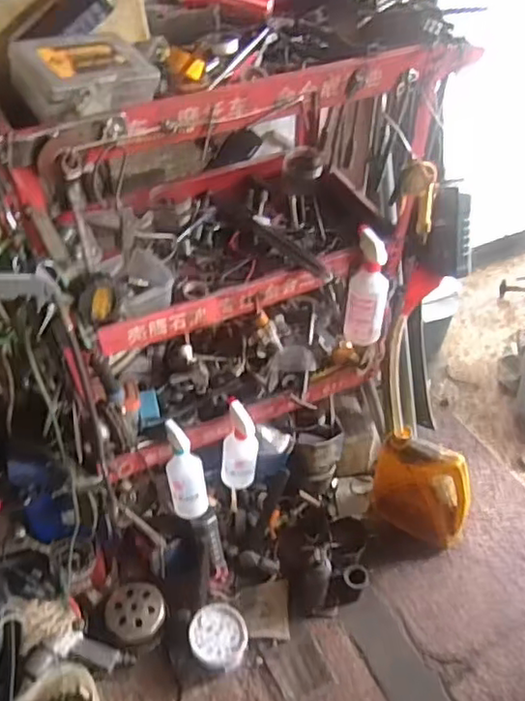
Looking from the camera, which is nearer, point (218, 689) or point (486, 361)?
point (218, 689)

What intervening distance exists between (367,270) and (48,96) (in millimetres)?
607

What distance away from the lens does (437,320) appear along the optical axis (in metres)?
1.861

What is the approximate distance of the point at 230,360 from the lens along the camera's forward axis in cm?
130.4

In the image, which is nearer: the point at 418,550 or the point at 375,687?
the point at 375,687

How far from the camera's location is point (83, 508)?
3.872 ft

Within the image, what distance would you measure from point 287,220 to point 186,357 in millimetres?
340

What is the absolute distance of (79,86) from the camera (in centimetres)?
75.5

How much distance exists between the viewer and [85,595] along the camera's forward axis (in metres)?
1.320

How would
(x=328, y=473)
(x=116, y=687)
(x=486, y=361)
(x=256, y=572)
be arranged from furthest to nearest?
1. (x=486, y=361)
2. (x=328, y=473)
3. (x=256, y=572)
4. (x=116, y=687)

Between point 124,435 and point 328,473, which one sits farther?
point 328,473

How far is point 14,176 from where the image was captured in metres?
0.759

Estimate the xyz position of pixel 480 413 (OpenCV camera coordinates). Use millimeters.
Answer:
(606, 179, 1769)

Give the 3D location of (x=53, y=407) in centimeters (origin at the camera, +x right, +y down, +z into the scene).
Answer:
(-33.1, 9.0, 96.6)

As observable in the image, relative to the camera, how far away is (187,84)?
3.000 ft

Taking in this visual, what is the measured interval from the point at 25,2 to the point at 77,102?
0.760 feet

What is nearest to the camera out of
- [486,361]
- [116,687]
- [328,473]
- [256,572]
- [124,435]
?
[124,435]

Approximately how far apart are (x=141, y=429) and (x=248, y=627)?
511mm

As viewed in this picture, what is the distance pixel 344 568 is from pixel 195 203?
86.4 cm

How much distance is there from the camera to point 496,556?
1.472 meters

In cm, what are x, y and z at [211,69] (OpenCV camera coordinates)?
(-7.8, -42.1, 95.5)

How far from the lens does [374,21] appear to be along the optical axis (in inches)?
39.21

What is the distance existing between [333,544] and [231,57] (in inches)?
39.47
